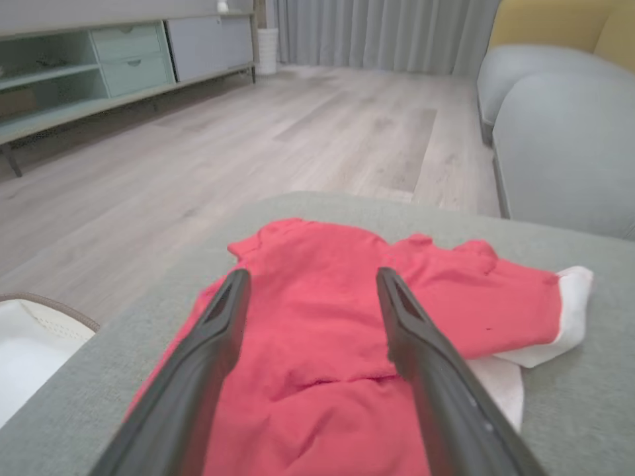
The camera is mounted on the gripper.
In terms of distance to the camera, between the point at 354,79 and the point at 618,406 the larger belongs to the point at 354,79.
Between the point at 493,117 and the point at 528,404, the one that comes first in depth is the point at 528,404.
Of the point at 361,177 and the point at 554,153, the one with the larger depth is the point at 361,177.
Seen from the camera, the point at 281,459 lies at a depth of 118 millimetres.
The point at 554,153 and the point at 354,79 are 2514 millimetres apart.
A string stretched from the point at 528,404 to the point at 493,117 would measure 1589 millimetres.
